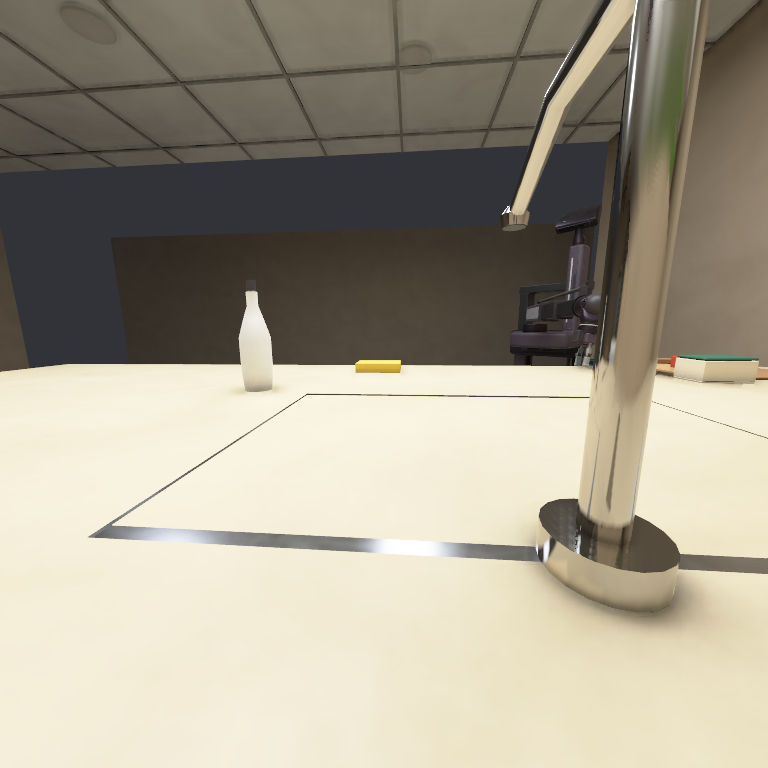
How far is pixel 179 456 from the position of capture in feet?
1.19

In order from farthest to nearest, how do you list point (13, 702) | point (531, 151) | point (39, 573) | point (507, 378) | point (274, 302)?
point (274, 302) → point (507, 378) → point (531, 151) → point (39, 573) → point (13, 702)

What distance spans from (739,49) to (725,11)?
0.21 metres

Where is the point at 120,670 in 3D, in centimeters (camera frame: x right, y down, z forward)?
(-11.3, 12.3, 13.7)

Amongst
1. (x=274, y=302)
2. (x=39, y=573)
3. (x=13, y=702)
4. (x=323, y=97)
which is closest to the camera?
(x=13, y=702)

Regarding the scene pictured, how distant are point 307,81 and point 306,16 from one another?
1.582 feet

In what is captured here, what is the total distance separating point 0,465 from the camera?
34.3 centimetres

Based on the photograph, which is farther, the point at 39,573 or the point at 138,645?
the point at 39,573

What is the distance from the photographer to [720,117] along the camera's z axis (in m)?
1.88

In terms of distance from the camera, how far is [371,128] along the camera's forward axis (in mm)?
2734

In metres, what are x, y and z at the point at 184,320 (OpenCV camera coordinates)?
(-4.094, -1.303, 6.556)

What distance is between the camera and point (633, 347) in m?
0.16

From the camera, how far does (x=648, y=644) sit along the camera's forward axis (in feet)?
0.48

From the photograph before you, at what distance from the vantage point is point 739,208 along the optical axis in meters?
1.76

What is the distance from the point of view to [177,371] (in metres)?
1.05

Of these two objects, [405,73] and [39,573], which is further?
[405,73]

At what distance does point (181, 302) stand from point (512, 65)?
261.90 inches

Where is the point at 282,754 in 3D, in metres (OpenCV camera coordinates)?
(-0.035, 0.128, 0.110)

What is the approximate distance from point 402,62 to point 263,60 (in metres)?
0.88

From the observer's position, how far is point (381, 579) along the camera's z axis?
0.609 feet

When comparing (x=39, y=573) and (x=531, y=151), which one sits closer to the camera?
(x=39, y=573)

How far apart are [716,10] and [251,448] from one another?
3158 millimetres

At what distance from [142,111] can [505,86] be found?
2.75 m
